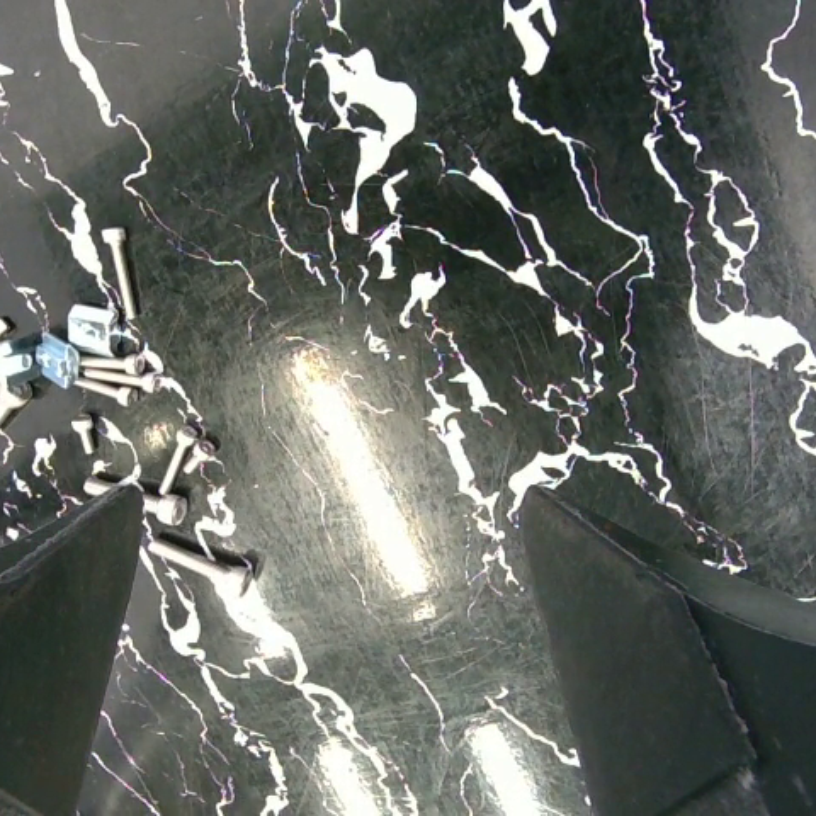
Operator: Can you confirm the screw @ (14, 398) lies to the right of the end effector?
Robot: nope
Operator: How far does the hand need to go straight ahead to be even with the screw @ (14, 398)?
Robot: Along where the gripper points, the separation between its tips and the screw @ (14, 398) is 4.3 inches.
